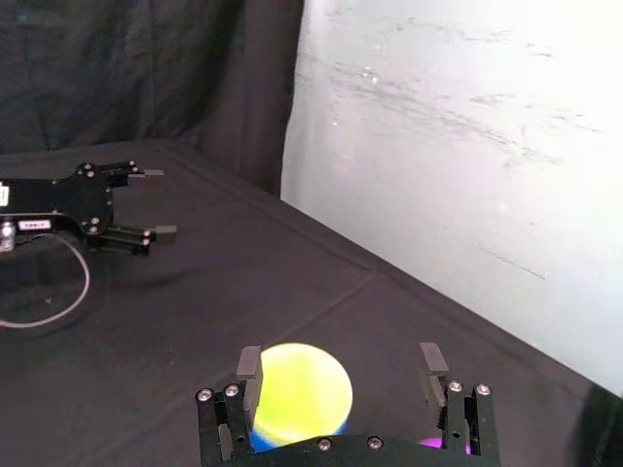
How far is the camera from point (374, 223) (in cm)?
85.7

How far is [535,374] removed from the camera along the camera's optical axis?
38.4 centimetres

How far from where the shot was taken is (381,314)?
1.410ft

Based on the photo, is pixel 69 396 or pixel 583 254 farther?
pixel 583 254

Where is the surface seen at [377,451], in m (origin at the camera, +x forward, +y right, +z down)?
(0.114, 0.019, 0.064)

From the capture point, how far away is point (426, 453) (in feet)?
0.373

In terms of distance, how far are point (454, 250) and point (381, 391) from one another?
459mm

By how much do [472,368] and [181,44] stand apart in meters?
0.736

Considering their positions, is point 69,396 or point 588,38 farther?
point 588,38

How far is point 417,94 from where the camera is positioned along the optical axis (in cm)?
70.5

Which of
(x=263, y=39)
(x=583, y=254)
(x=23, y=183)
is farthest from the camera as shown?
(x=263, y=39)

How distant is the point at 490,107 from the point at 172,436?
632 mm

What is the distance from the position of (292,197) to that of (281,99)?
292 millimetres

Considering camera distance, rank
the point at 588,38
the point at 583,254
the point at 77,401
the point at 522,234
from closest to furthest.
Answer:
the point at 77,401, the point at 588,38, the point at 583,254, the point at 522,234

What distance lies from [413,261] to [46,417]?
674mm

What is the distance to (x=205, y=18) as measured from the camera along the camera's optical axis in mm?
727

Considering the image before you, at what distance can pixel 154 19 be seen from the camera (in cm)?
67.8

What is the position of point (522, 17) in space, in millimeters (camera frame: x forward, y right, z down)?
(559, 304, -328)

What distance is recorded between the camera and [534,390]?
36.6 cm

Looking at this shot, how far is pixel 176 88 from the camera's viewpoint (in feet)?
2.514

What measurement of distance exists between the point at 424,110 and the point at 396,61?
0.360ft

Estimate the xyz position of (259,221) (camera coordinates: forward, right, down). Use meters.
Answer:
(0.574, -0.084, -0.027)

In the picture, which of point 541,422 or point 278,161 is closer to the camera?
point 541,422
